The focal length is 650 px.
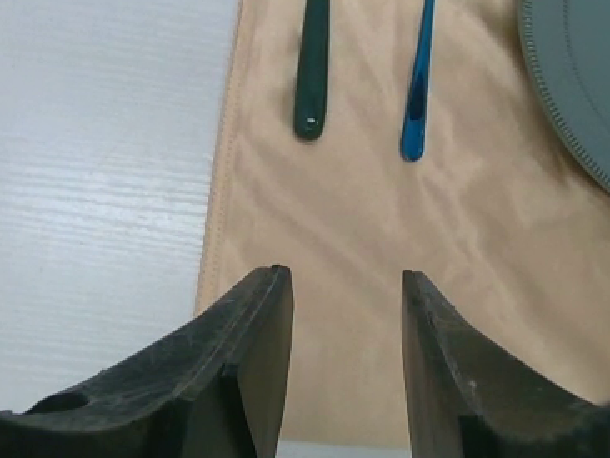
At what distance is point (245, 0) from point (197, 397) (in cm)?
26.9

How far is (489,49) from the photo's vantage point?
0.323 metres

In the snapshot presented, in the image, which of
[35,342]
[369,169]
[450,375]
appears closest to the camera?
[450,375]

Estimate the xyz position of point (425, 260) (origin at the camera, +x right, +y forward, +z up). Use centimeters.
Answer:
(5.8, 30.7, -1.5)

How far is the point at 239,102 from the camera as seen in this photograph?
1.004 feet

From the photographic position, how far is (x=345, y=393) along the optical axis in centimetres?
29.7

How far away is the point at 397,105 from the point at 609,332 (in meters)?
0.154

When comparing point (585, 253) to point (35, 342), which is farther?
point (585, 253)

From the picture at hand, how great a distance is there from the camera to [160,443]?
0.207ft

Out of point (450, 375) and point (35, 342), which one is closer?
point (450, 375)

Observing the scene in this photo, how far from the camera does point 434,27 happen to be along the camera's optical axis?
0.322m

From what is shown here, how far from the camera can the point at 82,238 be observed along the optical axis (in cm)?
29.2

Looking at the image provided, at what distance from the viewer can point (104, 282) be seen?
0.955ft

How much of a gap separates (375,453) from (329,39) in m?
0.195

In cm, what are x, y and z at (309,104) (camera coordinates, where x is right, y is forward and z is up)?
(0.2, 30.2, 5.8)

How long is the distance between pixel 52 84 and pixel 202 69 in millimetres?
66

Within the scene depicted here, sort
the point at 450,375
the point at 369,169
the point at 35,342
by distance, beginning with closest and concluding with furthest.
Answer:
1. the point at 450,375
2. the point at 35,342
3. the point at 369,169

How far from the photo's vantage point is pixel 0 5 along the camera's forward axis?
30.2 cm

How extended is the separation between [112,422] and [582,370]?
0.296 meters

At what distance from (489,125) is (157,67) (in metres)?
0.162

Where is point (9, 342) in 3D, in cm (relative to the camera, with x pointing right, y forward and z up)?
(-12.2, 28.4, -4.7)

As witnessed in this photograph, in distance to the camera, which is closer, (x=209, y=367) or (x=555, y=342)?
(x=209, y=367)

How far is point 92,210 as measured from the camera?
0.966 ft
